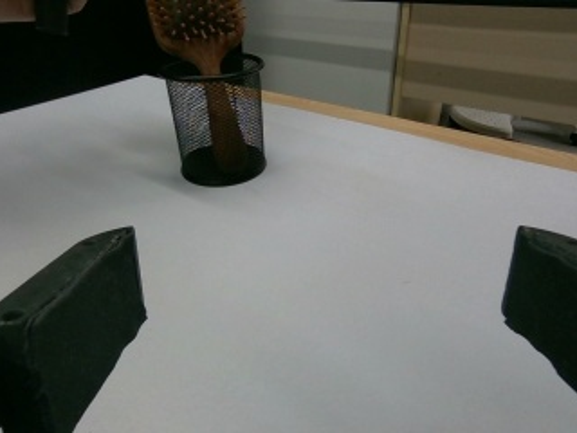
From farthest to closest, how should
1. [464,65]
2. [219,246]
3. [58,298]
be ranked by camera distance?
1. [464,65]
2. [219,246]
3. [58,298]

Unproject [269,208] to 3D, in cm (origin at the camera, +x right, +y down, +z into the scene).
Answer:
(-1.6, -0.7, 32.4)

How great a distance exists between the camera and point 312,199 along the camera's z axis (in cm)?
33.4

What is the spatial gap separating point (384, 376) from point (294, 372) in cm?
4.4

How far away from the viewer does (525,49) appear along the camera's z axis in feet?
3.909

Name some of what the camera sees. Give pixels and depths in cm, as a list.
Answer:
- cup (217,116): 32.3 cm

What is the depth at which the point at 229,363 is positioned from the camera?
20.2cm

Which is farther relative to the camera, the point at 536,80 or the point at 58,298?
the point at 536,80

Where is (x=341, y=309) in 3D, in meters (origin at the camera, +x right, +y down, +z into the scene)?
(0.031, 0.054, 0.230)

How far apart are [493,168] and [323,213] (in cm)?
17.8

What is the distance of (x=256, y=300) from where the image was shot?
9.37 inches

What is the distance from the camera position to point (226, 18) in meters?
0.335

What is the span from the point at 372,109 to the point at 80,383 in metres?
1.620

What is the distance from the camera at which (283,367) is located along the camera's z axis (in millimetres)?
199

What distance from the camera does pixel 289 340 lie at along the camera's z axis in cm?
21.3

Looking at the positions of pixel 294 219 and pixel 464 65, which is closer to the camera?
pixel 294 219

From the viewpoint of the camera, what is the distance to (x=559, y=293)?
81 mm
